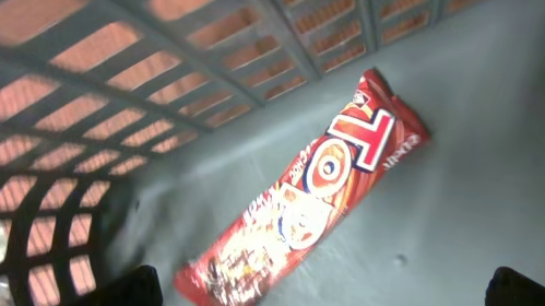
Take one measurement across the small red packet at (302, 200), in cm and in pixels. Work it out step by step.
Real span ≈ 18.0 cm
Endpoints: (198, 305), (400, 102)
Span in the image = √((400 − 198)² + (305 − 102)²) = 286 px
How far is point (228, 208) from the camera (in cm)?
23.1
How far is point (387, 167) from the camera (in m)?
0.208
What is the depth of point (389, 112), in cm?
20.6
